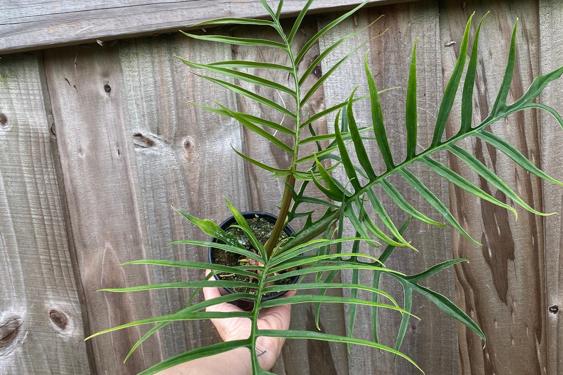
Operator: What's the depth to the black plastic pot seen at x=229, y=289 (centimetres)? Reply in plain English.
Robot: 50.6 centimetres, roughly.
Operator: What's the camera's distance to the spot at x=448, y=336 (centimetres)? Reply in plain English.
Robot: That's 53.2 centimetres.
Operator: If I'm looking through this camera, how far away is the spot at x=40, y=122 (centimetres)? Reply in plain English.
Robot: Around 54.0 centimetres.
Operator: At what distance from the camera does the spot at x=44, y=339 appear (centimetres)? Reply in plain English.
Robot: The spot at x=44, y=339 sits about 57.5 centimetres away.
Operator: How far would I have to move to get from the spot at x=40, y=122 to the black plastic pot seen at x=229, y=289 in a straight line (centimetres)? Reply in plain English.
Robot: That's roughly 23.3 centimetres.
